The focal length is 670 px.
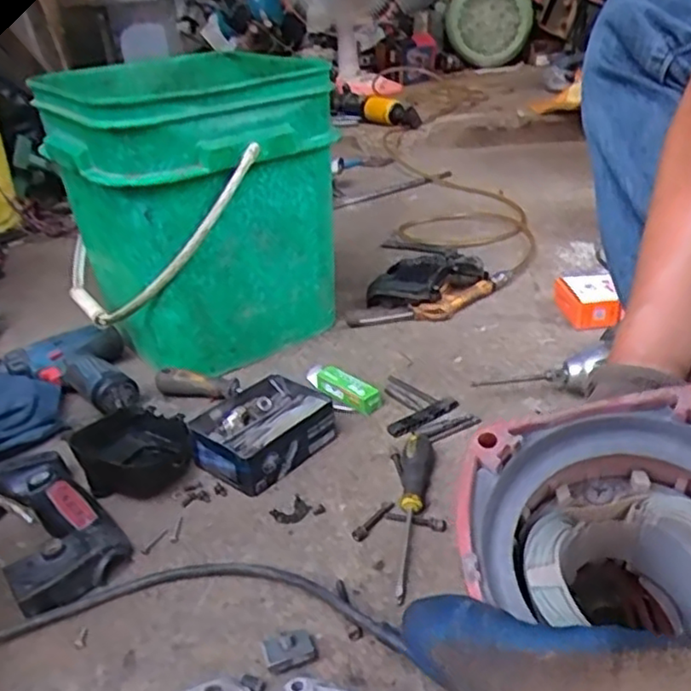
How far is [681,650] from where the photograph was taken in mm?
138

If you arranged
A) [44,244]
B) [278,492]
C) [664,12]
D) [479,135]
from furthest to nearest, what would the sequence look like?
[479,135] → [44,244] → [278,492] → [664,12]

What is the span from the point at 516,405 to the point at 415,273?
1.020 ft

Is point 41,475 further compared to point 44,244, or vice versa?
point 44,244

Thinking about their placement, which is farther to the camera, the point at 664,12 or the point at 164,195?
the point at 164,195

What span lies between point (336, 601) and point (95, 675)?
18.7cm

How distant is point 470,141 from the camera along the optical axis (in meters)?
1.79

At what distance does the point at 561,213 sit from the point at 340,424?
779 millimetres

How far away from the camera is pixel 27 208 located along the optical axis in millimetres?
1689

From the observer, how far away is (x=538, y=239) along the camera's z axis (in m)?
1.18

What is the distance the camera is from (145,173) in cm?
72.8

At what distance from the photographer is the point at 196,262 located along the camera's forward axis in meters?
0.77

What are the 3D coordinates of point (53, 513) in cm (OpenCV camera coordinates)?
(-29.0, 16.7, 66.7)

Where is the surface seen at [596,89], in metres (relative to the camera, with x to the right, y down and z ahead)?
(0.188, -0.191, 0.501)

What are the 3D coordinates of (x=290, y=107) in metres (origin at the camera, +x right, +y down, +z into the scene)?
(-0.062, -0.268, 0.764)

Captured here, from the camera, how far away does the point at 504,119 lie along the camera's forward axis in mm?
1862

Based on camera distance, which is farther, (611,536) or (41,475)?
(41,475)

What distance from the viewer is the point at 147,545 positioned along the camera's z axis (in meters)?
0.60

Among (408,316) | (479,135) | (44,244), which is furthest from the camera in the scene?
(479,135)

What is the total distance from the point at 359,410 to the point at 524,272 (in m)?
0.44

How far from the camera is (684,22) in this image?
1.467ft

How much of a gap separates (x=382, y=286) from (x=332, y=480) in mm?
379

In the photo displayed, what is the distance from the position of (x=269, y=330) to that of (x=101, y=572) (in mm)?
394
